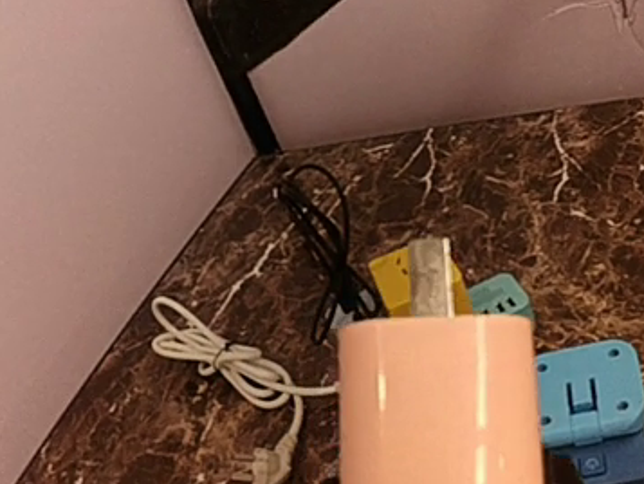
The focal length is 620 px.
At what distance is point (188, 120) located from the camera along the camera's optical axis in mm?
898

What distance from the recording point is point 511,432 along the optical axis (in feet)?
0.234

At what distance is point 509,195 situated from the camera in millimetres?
635

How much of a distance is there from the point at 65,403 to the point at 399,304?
449 mm

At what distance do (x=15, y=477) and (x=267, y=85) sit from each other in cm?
69.5

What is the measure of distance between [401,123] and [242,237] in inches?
12.66

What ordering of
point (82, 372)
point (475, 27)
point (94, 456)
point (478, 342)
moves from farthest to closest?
1. point (475, 27)
2. point (82, 372)
3. point (94, 456)
4. point (478, 342)

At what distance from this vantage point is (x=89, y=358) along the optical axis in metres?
0.707

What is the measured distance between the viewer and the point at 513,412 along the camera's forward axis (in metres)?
0.072

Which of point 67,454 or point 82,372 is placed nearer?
point 67,454

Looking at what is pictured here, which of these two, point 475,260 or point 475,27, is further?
point 475,27

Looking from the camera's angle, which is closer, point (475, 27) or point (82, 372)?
point (82, 372)

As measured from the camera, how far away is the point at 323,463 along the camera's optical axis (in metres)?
0.462

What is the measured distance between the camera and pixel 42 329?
65.5cm

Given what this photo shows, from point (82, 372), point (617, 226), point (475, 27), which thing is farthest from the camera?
point (475, 27)

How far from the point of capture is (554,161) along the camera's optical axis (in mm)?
653

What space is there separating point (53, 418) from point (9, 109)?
1.139ft

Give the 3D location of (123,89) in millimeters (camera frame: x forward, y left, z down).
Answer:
(786, 270, -197)

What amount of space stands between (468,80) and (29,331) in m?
0.664

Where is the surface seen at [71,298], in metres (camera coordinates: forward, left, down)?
(0.694, 0.297, 0.071)

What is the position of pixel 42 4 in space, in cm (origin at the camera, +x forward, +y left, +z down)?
(67.0, 35.1, -27.7)

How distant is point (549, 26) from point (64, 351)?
0.735m

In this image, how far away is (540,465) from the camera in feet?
0.240
